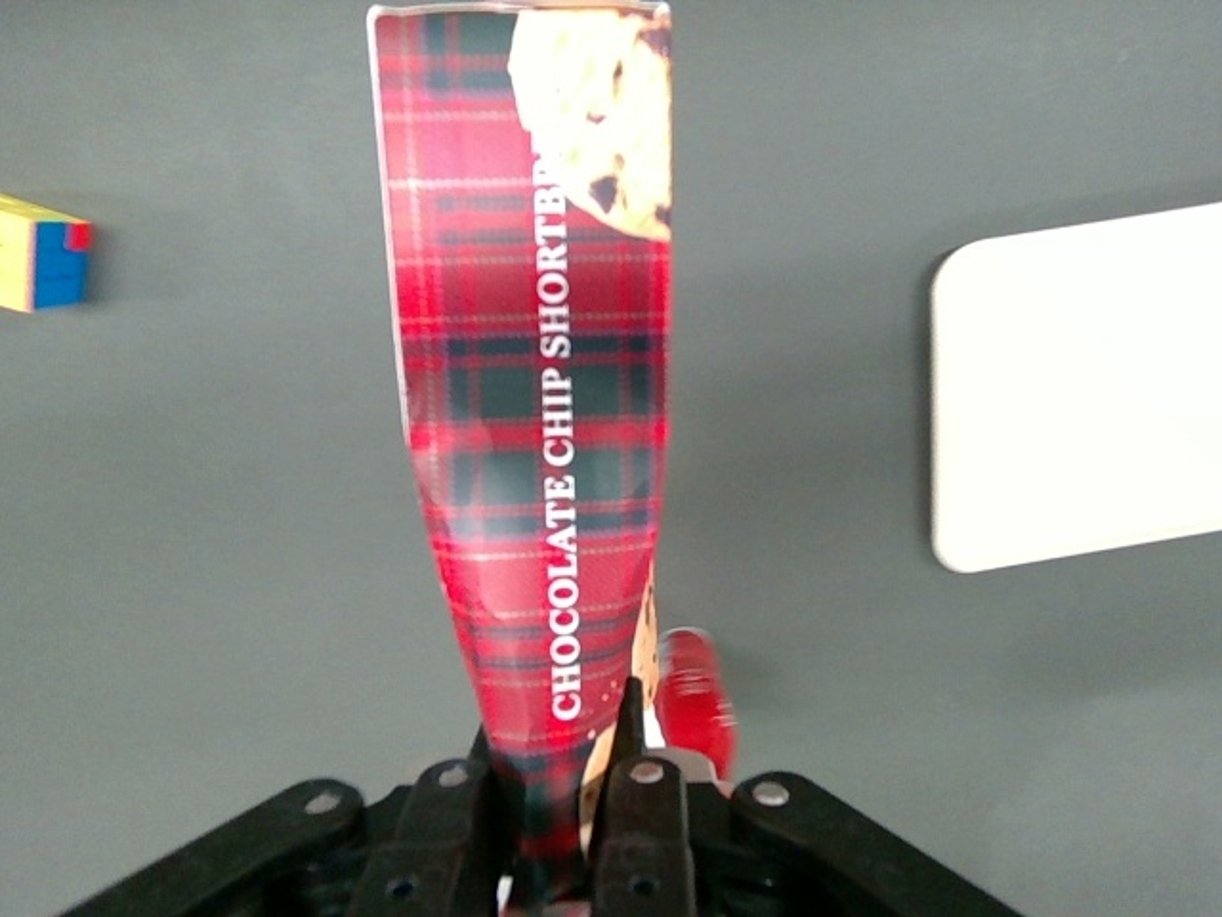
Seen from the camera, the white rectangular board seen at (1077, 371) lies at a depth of 57.4cm.
